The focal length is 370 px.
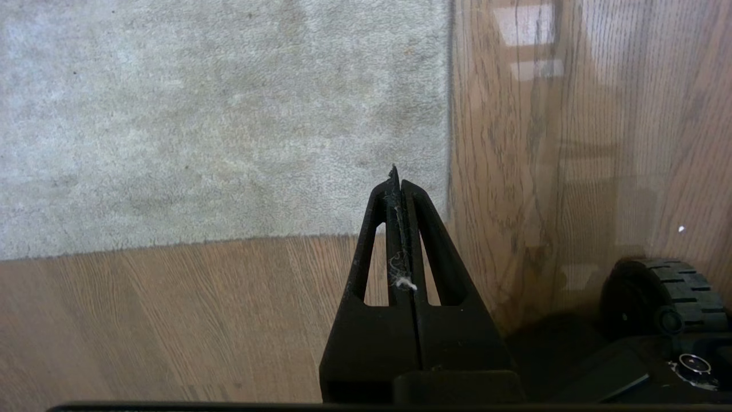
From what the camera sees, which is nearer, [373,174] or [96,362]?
[373,174]

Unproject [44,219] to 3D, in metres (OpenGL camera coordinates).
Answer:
(-0.455, -0.015, -0.518)

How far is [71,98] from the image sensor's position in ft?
1.460

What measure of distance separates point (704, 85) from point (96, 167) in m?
0.747

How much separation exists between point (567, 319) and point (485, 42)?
0.406 metres

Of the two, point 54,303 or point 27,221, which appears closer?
point 27,221

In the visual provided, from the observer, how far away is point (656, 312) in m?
0.417

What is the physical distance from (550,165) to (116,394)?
2.644 ft

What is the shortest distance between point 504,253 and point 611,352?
7.33 inches

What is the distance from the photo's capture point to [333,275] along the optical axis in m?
0.539

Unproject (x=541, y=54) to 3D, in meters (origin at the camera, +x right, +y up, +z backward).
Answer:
(0.196, 0.173, -0.413)

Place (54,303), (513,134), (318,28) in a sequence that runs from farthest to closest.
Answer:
(54,303), (513,134), (318,28)

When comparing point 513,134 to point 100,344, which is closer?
point 513,134

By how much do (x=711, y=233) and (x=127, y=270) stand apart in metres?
0.826

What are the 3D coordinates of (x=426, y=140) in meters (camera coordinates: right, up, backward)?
(0.071, 0.081, -0.438)

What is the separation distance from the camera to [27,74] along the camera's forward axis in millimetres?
436

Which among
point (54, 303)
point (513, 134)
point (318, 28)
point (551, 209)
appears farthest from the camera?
point (54, 303)

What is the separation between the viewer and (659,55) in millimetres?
408

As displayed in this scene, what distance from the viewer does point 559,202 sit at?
48.1 centimetres

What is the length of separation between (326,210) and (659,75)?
0.417 meters

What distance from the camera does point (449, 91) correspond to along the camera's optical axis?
1.405ft

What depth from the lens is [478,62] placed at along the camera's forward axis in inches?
16.52

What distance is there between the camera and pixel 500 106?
17.23 inches
